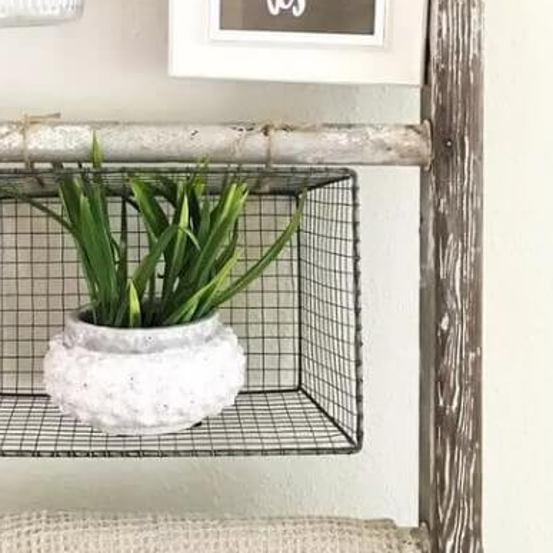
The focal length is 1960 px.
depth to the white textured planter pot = 1.40 meters
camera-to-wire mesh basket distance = 1.57 meters
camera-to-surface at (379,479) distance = 1.60 meters
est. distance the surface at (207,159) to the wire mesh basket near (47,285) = 0.20 meters
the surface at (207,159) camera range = 1.47 meters
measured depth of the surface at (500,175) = 1.58 meters
